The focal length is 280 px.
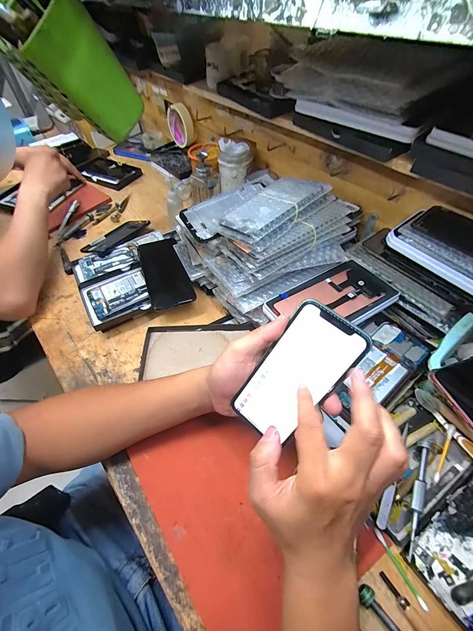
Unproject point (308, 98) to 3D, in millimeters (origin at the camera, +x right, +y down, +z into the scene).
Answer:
(94, -290, 404)

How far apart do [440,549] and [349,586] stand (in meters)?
0.15

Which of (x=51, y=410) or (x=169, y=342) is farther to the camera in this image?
(x=169, y=342)

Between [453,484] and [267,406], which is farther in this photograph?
[453,484]

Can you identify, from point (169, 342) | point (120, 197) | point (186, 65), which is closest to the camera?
point (169, 342)

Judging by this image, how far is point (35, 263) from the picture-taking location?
455 mm

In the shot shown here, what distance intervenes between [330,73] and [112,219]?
50.0cm

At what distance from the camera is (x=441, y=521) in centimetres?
30.5

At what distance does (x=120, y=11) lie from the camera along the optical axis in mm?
569

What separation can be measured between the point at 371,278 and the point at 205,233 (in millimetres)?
261

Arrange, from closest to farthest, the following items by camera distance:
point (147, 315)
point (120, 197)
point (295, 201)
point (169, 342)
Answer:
point (295, 201) → point (169, 342) → point (147, 315) → point (120, 197)

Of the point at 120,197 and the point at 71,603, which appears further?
the point at 120,197

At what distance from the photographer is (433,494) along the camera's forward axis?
12.71 inches

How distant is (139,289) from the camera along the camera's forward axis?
474 mm

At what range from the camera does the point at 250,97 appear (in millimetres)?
524

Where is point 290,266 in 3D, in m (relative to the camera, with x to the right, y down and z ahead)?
(0.075, -0.069, 0.416)

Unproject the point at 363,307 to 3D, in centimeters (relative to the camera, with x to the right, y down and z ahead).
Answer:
(18.0, -0.9, 41.4)

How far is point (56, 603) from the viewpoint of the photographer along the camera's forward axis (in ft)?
0.81

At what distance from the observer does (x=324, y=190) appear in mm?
420

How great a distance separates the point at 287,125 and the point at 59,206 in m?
0.55

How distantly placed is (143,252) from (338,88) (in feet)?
1.21

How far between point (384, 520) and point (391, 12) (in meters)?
0.41

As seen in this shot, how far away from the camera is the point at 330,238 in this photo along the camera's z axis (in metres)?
0.42
